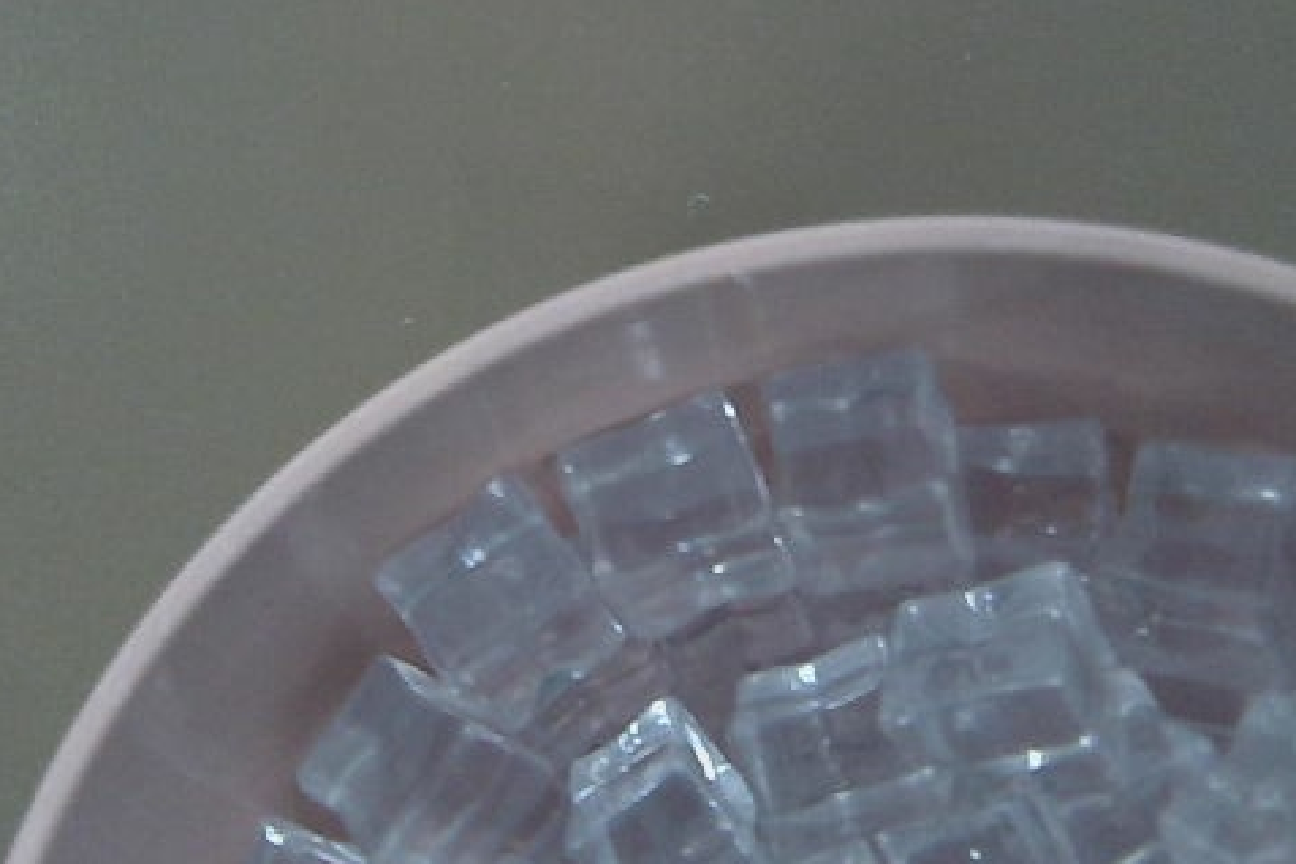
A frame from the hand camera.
**Range to the ice at (667, 490)?
A) 8.7 cm
B) 16.2 cm**
B

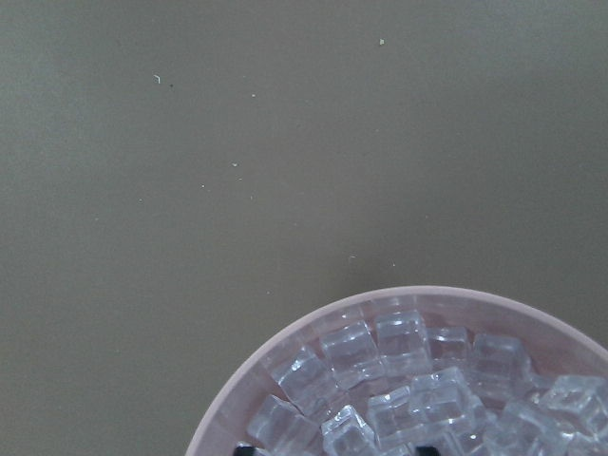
**Range to the pink bowl at (560, 349)?
A) 38.4 cm
B) 26.4 cm
C) 12.5 cm
D) 18.2 cm**
D

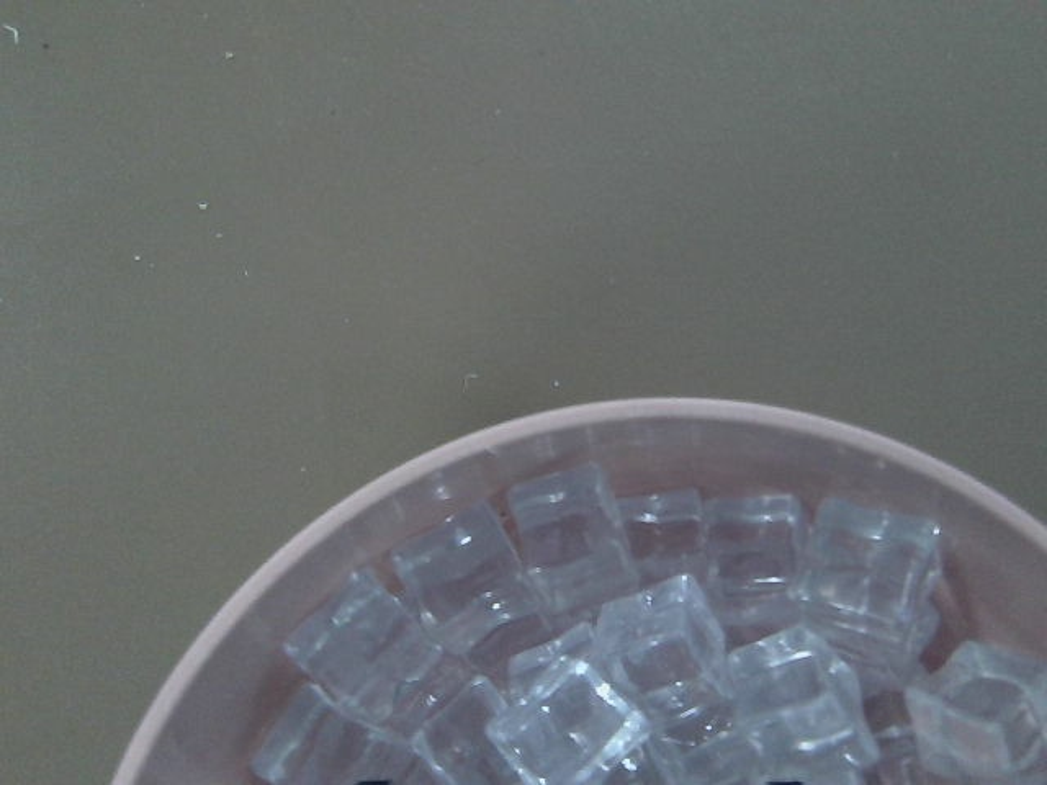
**Range to the ice at (478, 604)?
A) 27.9 cm
B) 16.5 cm**
B

